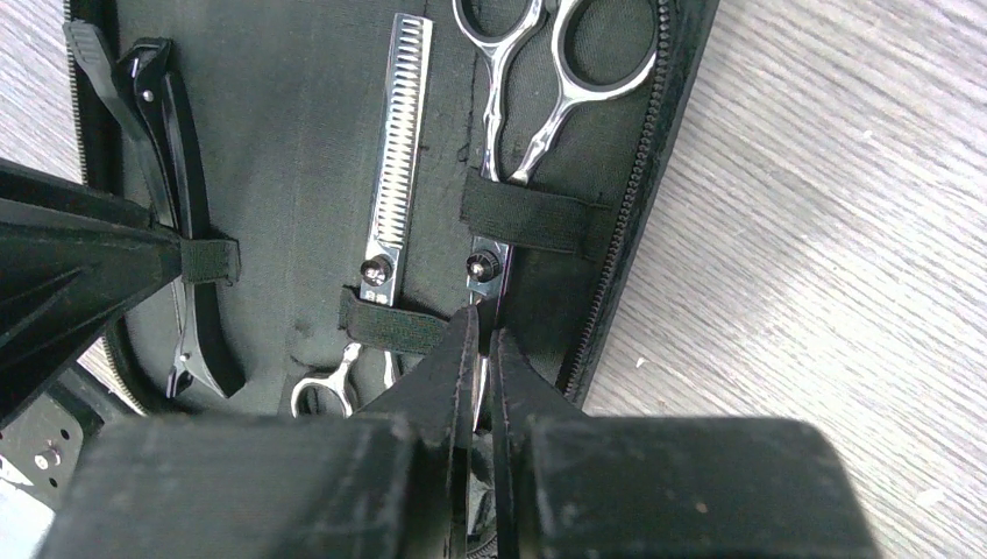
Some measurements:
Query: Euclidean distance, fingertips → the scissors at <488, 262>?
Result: 1 inch
